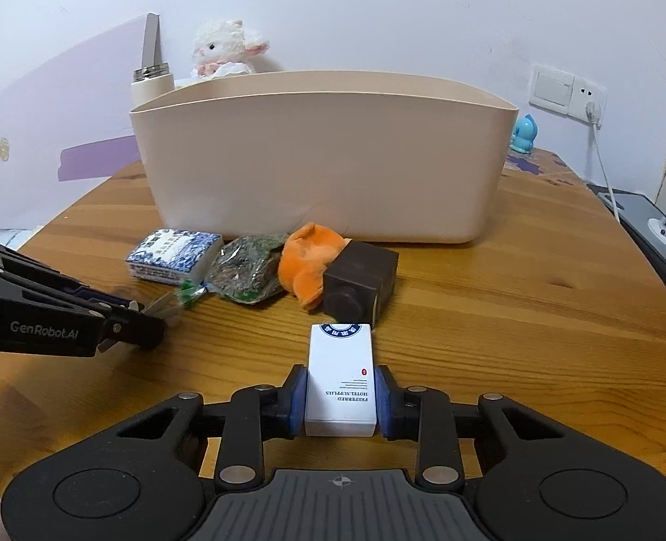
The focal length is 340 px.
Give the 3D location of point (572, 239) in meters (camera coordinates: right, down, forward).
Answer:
(0.245, -0.036, 0.292)

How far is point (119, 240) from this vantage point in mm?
289

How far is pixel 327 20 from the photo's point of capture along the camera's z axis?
53.1 cm

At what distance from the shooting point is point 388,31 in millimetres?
525

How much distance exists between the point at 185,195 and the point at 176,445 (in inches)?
8.41

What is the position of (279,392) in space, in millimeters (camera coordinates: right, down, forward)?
(-17, 39, 104)

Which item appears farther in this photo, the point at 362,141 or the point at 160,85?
the point at 160,85

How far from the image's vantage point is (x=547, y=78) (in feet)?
1.602

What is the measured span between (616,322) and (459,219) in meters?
0.154

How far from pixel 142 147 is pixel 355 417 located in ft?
0.757

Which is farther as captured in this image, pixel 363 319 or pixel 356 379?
pixel 363 319

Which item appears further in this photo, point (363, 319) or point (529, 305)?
point (529, 305)

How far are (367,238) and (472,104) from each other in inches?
4.92

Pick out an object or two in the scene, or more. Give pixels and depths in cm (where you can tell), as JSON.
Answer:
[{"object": "blue figurine", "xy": [525, 132], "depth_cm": 50.2}, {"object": "white box", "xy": [340, 377], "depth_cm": 13.8}, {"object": "cable", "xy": [592, 109]}]

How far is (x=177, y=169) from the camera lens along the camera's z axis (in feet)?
0.735

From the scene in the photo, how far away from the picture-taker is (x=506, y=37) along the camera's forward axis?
471 millimetres

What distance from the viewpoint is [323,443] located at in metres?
0.133

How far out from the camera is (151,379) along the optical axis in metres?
0.168
